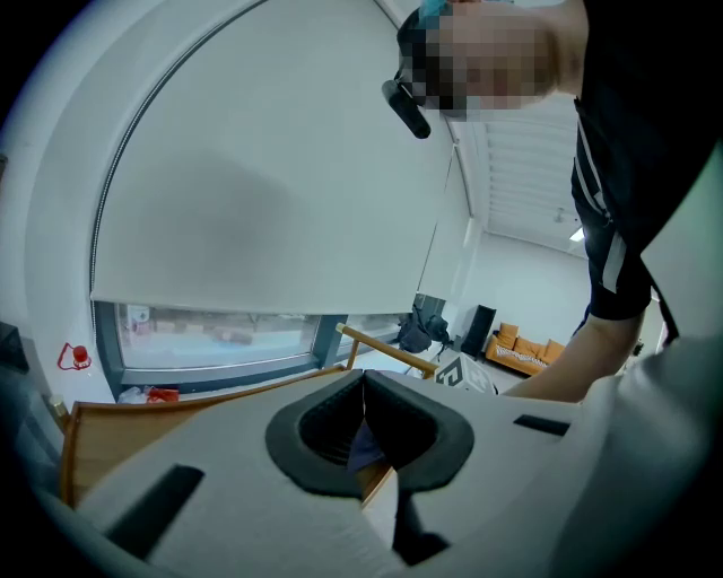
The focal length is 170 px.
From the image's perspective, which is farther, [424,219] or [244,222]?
[424,219]

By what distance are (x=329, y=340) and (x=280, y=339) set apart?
286mm

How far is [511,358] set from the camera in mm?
2389

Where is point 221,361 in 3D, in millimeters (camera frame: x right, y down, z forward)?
(-596, 317, 570)

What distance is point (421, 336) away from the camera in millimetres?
1550

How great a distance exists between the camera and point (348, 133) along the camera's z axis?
1.715ft

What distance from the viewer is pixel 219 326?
66.3cm

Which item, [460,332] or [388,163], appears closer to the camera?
[388,163]

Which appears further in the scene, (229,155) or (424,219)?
(424,219)

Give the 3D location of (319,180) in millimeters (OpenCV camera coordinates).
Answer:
(-145, -359, 506)

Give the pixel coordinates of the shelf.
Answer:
[123,425]

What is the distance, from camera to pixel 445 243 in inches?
71.86

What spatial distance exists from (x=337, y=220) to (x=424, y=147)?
972 mm

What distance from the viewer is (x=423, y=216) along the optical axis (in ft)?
3.861

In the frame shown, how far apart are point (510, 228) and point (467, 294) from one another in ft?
6.351

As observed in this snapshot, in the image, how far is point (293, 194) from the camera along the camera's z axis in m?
0.459

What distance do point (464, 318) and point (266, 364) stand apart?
149.32 inches

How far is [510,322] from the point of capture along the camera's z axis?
3.015 meters
